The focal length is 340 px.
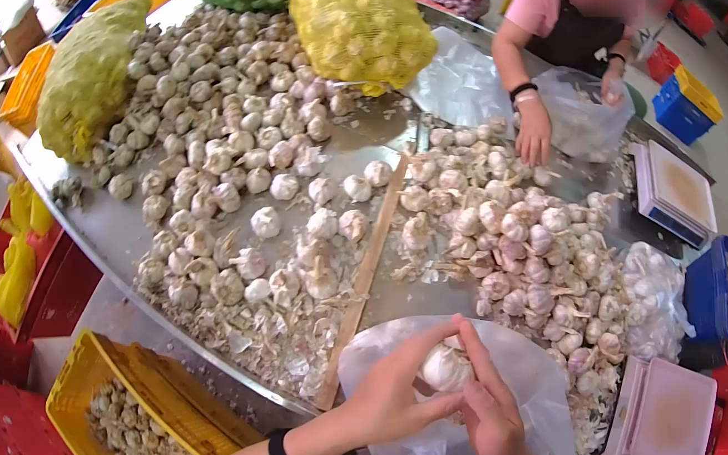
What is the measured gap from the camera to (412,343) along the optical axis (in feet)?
0.991

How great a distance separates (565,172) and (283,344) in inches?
33.15

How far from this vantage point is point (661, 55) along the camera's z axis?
2221mm

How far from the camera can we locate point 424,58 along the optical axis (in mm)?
728

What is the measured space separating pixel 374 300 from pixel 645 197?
2.608 ft

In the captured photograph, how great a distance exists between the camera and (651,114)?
6.702 ft

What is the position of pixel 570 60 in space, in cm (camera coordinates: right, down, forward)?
(58.7, -49.0, 77.3)

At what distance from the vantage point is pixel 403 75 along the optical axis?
2.452 feet

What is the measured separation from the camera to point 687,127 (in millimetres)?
1837

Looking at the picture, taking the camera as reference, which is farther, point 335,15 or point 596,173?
point 596,173

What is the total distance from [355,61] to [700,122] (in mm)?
3135

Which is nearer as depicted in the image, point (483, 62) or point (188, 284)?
point (188, 284)

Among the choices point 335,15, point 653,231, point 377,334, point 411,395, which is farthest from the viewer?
point 653,231

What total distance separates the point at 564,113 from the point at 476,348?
2.588 feet

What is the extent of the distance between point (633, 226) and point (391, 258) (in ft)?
2.398

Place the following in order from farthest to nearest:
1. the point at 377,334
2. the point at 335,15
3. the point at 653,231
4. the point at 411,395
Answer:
the point at 653,231 > the point at 335,15 > the point at 377,334 > the point at 411,395

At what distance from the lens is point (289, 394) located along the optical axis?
1.789 ft

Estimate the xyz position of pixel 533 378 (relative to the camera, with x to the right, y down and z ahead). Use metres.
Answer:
(0.270, 0.256, 0.476)

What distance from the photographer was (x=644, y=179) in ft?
2.424

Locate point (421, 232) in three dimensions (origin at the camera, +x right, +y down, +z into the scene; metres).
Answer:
(0.112, 0.010, 0.662)

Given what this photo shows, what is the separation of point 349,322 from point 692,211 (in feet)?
3.365

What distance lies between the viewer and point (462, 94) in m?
0.861

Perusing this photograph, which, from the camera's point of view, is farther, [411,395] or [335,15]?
[335,15]
